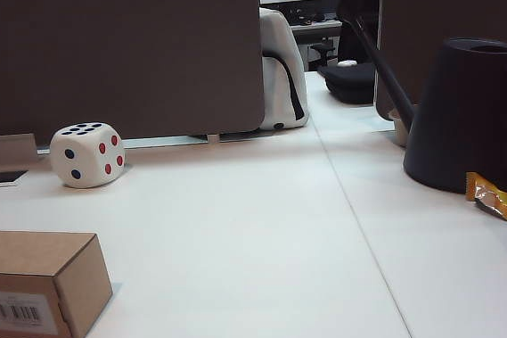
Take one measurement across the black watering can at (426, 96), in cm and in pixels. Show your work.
Actual size ≈ 16.6 cm
Edges: (403, 162), (446, 40)
Size in pixels = √((446 − 403)² + (162 − 40)²) = 129 px
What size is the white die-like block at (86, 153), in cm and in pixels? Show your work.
Actual size ≈ 10.4 cm
Edges: (85, 123), (89, 187)
Size in pixels = √((89 − 85)² + (187 − 123)²) = 64 px
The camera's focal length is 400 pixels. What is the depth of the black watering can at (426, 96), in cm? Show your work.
Depth = focal length × actual size ÷ size in pixels = 400 × 16.6 ÷ 129 = 51.5 cm
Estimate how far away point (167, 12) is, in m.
0.649
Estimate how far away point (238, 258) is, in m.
0.423
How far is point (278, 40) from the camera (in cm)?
74.3
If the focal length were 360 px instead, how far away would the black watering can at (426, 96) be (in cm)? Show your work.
Depth = focal length × actual size ÷ size in pixels = 360 × 16.6 ÷ 129 = 46.3 cm
